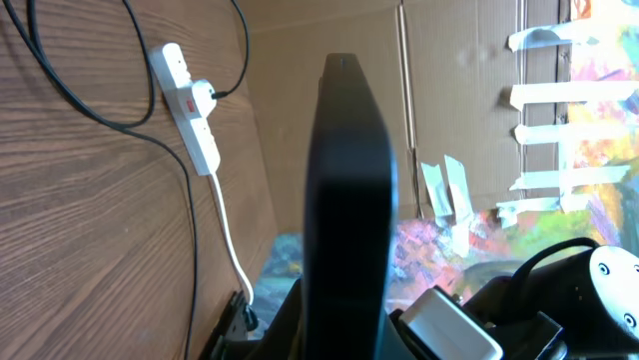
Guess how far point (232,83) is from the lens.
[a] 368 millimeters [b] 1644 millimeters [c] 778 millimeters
c
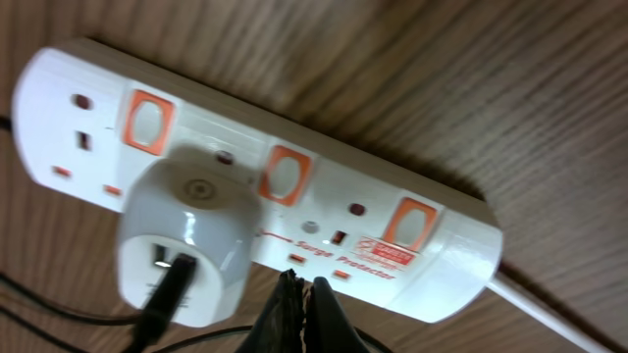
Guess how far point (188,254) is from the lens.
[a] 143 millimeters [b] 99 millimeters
b
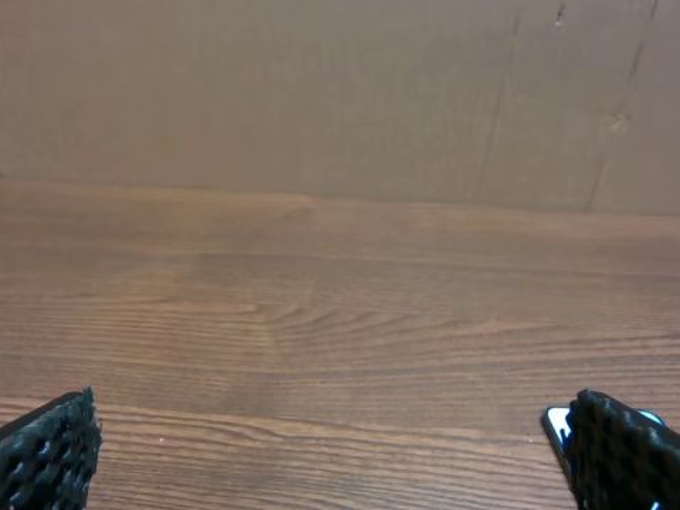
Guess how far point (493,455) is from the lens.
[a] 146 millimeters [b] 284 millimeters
b
